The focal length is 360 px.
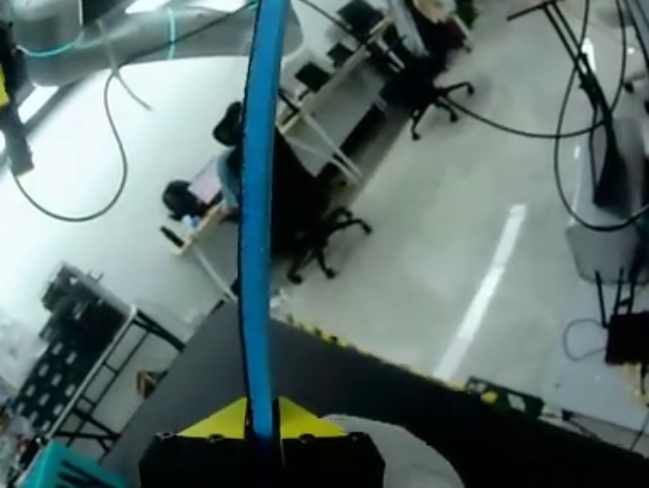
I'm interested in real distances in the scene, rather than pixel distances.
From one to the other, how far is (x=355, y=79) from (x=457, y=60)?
1.18 metres

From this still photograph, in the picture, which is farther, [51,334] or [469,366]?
[51,334]

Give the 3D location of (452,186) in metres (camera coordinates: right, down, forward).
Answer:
(0.713, -0.319, 1.877)

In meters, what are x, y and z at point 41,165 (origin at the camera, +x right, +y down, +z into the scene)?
(-2.288, -0.700, 2.233)

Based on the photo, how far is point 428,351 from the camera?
125.9cm

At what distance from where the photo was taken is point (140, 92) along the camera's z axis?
2630 mm

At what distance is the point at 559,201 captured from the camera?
3.970 ft

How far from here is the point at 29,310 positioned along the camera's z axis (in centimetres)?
215.0

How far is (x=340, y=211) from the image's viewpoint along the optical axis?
2591mm

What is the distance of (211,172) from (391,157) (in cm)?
144.7

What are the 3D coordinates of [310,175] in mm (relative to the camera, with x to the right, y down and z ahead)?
(-84, -426, 2228)

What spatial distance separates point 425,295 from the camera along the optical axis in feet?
4.88

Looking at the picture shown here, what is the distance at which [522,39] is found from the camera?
7.860 feet

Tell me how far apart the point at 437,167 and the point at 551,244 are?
111.9 centimetres

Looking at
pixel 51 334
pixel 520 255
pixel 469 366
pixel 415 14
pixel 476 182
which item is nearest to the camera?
pixel 469 366

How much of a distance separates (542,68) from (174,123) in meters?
2.92

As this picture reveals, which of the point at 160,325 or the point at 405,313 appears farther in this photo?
the point at 160,325

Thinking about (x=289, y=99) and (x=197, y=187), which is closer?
(x=197, y=187)

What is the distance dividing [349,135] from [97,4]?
2.83 meters

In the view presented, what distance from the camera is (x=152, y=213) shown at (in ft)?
8.80

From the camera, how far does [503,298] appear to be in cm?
114.9

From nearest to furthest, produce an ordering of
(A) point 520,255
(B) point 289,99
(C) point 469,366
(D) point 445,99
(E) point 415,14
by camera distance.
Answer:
(C) point 469,366 → (A) point 520,255 → (E) point 415,14 → (D) point 445,99 → (B) point 289,99

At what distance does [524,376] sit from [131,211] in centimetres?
282.7
